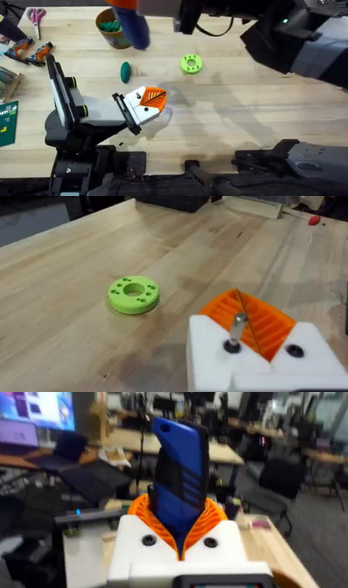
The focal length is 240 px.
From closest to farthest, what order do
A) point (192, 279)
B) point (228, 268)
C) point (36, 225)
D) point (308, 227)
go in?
point (192, 279), point (228, 268), point (308, 227), point (36, 225)

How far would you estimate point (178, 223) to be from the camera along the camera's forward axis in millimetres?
712

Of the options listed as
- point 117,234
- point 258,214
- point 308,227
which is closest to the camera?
point 117,234

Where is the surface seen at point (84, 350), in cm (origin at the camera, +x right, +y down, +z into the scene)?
(-12.6, 8.0, 34.5)

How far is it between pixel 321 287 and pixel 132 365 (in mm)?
417

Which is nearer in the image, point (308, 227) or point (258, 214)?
point (308, 227)

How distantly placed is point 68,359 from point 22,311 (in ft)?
0.451

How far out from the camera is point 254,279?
0.508 m

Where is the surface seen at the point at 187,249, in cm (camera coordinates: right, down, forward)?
(3.4, -11.2, 59.5)

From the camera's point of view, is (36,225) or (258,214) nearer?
(258,214)

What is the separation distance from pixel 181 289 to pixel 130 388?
0.215m

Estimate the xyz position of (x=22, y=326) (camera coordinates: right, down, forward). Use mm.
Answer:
(-232, 50, 375)

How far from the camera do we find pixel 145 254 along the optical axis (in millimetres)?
561

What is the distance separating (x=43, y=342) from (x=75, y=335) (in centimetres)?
4.3

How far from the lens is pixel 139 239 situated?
0.623 m

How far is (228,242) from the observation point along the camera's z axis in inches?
24.93

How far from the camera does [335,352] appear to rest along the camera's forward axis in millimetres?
366

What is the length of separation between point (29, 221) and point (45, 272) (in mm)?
1162

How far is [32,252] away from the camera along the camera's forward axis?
1.787ft

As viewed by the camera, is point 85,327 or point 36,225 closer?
point 85,327

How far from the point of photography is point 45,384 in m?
0.304

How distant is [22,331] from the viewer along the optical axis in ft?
1.203

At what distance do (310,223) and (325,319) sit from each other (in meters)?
0.471
